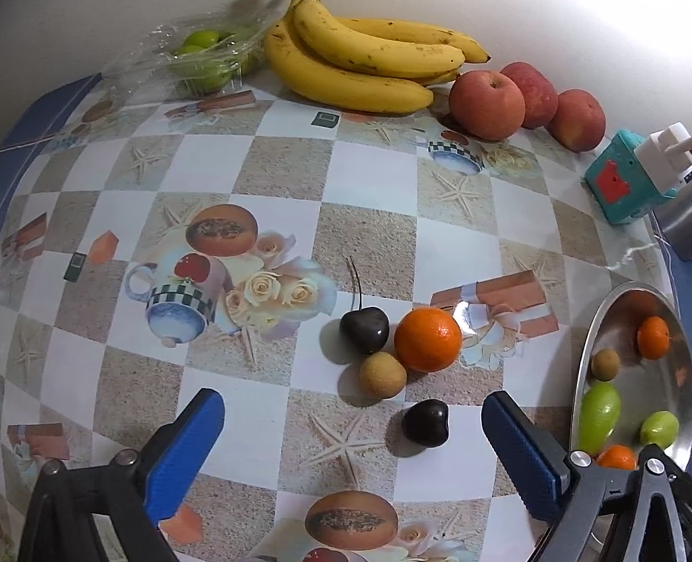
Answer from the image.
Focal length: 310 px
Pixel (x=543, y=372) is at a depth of 0.18 meters.
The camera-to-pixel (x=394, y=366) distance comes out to 0.16 meters.
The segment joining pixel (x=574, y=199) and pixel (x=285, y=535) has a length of 0.37 meters.
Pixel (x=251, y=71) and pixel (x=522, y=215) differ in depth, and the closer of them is pixel (x=522, y=215).
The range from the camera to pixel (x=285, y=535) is 0.13 meters.
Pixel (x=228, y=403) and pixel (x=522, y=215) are 0.26 meters apart.
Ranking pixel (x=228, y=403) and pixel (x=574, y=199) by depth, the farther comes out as pixel (x=574, y=199).
